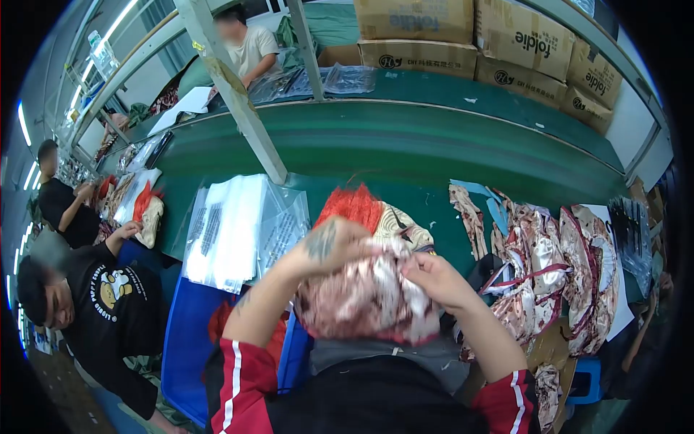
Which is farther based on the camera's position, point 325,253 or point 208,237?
point 208,237

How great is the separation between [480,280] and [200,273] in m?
0.726

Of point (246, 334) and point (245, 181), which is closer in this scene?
point (246, 334)

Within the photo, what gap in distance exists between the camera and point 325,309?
12.83 inches

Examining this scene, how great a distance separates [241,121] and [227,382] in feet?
1.638

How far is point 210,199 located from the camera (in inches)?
25.41

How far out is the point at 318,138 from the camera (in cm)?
76.3

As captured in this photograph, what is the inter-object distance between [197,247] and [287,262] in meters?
0.465

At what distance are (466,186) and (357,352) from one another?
0.533 meters

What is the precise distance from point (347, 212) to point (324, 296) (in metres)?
0.211

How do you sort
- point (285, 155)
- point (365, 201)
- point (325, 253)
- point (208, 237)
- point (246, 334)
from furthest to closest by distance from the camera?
1. point (285, 155)
2. point (208, 237)
3. point (365, 201)
4. point (246, 334)
5. point (325, 253)

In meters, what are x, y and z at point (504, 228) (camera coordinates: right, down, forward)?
(0.419, 0.015, 0.461)

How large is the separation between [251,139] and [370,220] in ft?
1.105

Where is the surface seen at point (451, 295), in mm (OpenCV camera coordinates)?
(154, 101, 270)

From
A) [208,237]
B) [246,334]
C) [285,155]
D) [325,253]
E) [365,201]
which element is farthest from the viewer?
[285,155]

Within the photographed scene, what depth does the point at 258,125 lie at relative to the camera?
1.490 ft

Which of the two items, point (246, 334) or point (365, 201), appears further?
point (365, 201)

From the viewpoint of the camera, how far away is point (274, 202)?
0.610m

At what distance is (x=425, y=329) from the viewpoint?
0.312m

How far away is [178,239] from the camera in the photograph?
0.622 meters

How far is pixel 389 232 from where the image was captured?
1.531 feet

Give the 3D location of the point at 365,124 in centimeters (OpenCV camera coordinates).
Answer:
(8.8, -34.8, 73.7)

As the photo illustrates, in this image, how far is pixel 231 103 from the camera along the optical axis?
37.5 centimetres
